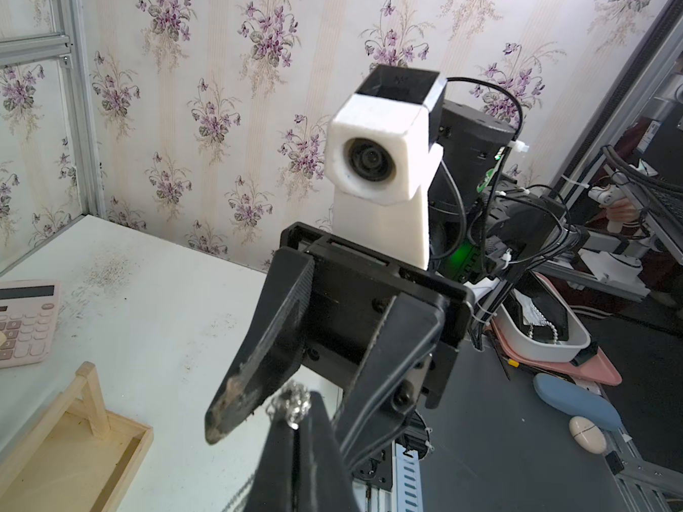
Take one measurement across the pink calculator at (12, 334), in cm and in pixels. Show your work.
Actual size ≈ 14.8 cm
Edges: (12, 281), (12, 366)
Size in the image = 366 - 281 = 85 px
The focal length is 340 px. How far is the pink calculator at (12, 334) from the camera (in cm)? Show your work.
Depth = focal length × actual size / size in the image = 340 × 14.8 / 85 = 59.2 cm
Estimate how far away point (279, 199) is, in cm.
81.9
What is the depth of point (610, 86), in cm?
57.7
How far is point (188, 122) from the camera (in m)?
0.77
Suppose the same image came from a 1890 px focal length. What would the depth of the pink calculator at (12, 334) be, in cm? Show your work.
Depth = focal length × actual size / size in the image = 1890 × 14.8 / 85 = 329.1 cm
